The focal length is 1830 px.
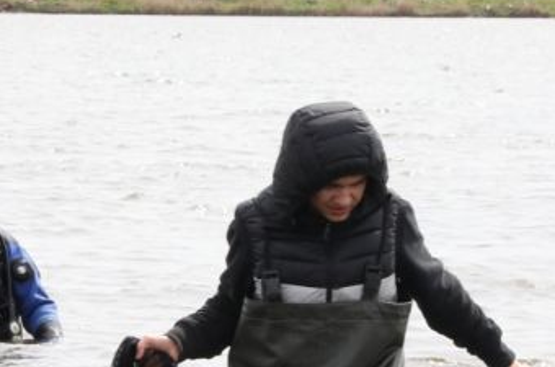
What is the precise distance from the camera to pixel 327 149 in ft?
20.3

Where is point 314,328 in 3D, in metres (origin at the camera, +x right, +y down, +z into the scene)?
(0.13, 0.51, 6.44)

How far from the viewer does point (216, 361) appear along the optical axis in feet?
38.0

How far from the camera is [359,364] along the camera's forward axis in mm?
6464

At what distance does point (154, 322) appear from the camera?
13.1m

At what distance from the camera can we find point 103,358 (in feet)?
38.2

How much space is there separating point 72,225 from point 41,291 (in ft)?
23.3

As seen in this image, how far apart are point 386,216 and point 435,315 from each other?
0.44 meters

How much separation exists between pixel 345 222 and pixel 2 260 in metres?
4.61

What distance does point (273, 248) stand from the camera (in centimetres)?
646

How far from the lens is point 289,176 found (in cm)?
629

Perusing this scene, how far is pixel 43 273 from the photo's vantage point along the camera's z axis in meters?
15.3

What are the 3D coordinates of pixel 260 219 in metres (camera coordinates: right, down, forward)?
(-0.06, 0.13, 6.46)

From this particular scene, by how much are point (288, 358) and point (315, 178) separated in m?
0.70

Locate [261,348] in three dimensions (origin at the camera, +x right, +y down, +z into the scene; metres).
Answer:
(-0.06, 0.59, 6.52)

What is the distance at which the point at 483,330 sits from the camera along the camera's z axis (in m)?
6.73
